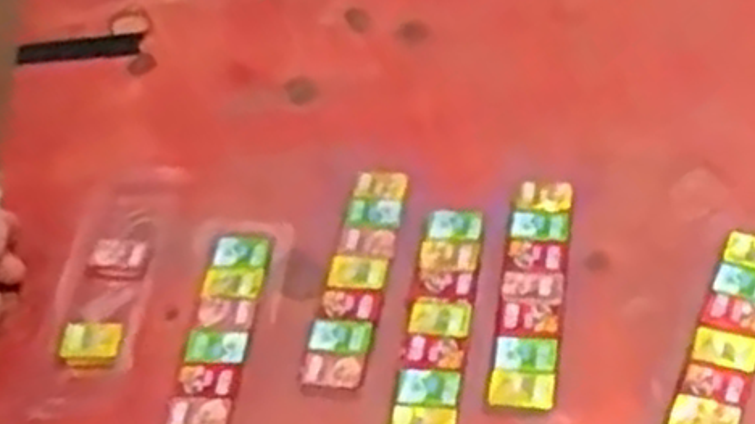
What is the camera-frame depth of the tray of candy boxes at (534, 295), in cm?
47.1
